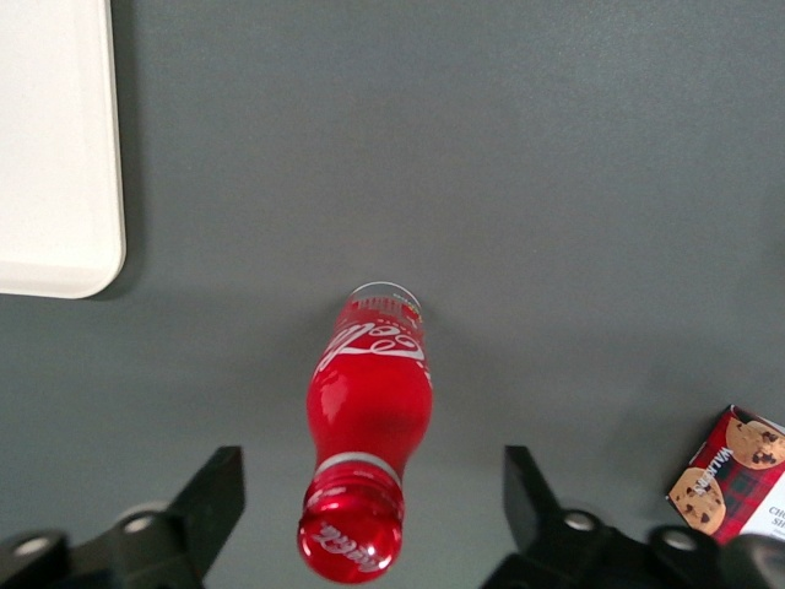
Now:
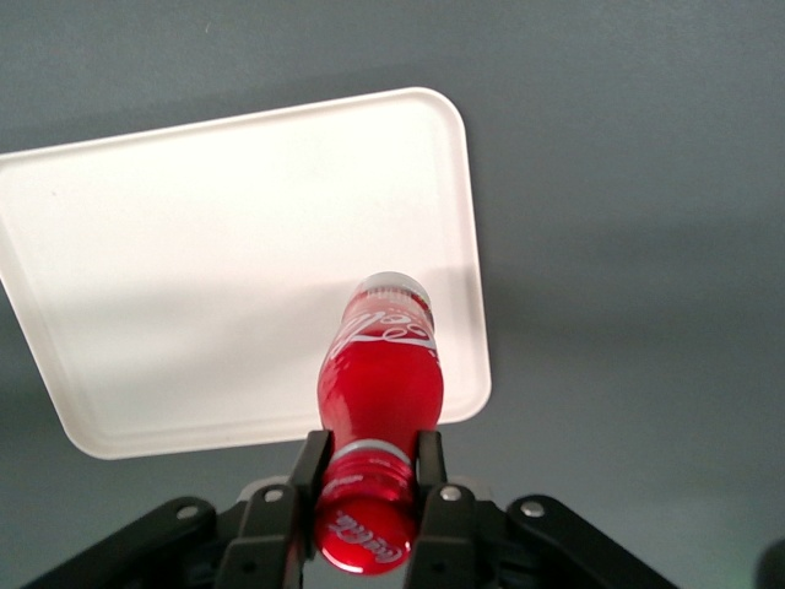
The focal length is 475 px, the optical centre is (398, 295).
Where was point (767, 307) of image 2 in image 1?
[517, 228]
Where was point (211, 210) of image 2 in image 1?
out of view
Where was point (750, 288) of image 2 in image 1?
[497, 196]
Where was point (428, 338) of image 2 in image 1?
moved
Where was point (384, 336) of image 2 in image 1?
moved
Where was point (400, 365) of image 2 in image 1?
moved
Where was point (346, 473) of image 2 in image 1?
moved
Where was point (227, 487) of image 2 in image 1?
out of view
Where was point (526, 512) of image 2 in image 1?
on the gripper
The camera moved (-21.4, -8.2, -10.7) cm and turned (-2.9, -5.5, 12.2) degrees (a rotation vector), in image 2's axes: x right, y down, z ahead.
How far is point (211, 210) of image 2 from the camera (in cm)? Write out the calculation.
Match in image 1: out of view, so can't triangulate
Estimated depth ≈ 36.6 cm
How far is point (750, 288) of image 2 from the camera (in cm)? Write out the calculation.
Match in image 1: (497, 196)
Lens distortion: small
Corrected for the turn = (497, 196) rotated by (2.9, 5.5, -12.2) degrees = (520, 144)
Shift in x = 520 − 750 = -230 px
Pixels from centre = 520 − 398 = 122 px
Depth = (focal length × move right − pixels from centre × move ahead) ÷ shift = (475 × (-21.4) − 122 × (-10.7)) ÷ (-230) = (-10165 − (-1305.4)) ÷ (-230) = -8859.6 ÷ (-230) = 38.5 cm
